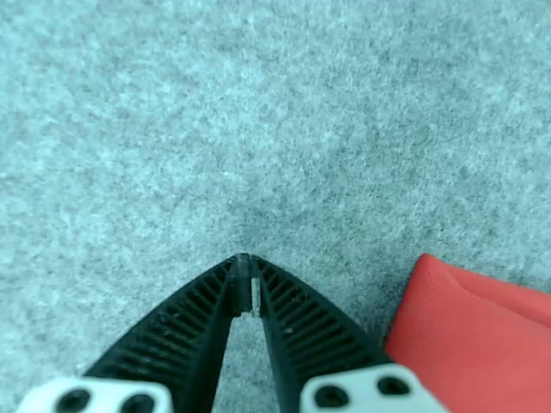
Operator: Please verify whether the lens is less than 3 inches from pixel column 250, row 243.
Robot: no
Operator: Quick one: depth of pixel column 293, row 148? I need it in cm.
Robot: 12.5 centimeters
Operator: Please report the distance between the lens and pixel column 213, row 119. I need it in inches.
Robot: 4.7 inches
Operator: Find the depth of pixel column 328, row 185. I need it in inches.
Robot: 5.1 inches
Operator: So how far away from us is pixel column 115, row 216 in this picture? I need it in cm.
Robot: 12.0 centimeters
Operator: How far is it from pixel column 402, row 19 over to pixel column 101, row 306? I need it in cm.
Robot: 13.2 centimeters
